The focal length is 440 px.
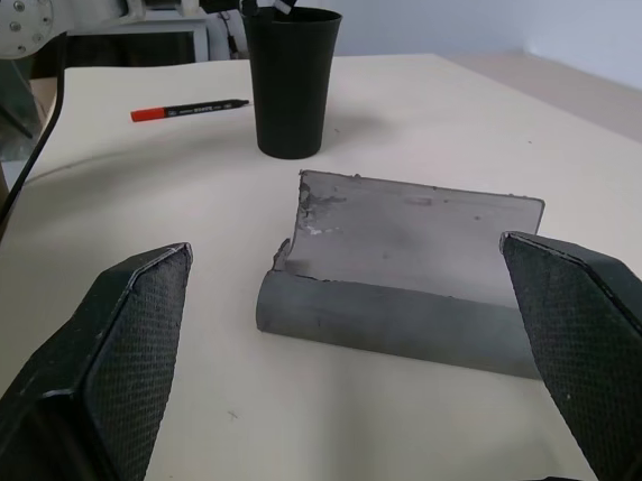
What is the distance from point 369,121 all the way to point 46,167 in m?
0.31

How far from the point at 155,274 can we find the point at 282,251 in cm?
17.8

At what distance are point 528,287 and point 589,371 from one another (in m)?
0.02

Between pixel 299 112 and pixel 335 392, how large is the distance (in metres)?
0.24

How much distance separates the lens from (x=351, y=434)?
18.0 cm

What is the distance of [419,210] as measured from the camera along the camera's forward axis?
0.27 metres

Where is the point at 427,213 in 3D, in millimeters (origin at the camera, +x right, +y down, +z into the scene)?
(64, -17, 269)

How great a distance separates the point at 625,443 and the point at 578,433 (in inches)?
0.44

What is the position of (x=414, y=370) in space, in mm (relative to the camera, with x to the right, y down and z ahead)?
(43, 60, 207)

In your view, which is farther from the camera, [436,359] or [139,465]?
[436,359]

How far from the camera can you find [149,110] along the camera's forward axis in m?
0.44

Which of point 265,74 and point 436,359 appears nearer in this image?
point 436,359

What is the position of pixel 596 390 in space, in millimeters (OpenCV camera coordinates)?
(43, 24, 71)

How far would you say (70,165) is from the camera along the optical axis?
357mm

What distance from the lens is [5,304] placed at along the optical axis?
23.1 centimetres

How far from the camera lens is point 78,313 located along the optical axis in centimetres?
6.4

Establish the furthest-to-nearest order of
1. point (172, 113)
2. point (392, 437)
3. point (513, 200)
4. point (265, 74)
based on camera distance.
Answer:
point (172, 113) > point (265, 74) > point (513, 200) > point (392, 437)

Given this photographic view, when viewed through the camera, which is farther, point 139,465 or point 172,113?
point 172,113

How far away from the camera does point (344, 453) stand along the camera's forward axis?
174mm

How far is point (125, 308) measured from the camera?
0.07 meters

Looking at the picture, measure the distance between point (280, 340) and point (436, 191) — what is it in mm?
128

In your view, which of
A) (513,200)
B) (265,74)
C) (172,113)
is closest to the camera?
(513,200)

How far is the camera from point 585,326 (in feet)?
0.24
